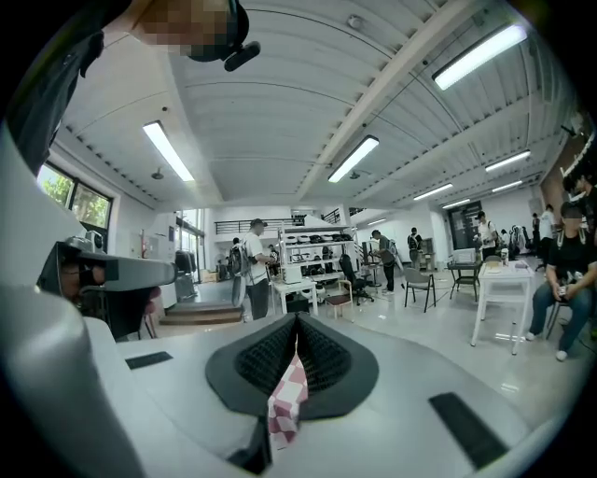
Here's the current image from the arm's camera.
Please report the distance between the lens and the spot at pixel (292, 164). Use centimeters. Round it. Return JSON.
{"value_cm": 247}
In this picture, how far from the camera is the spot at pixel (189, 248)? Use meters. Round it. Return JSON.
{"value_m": 4.80}
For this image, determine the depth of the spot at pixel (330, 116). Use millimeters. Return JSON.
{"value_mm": 1469}
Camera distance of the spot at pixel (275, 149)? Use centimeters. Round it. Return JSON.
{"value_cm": 204}
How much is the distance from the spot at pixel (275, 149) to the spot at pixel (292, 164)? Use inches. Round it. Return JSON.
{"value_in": 20}
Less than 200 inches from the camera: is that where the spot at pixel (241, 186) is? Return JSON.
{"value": true}
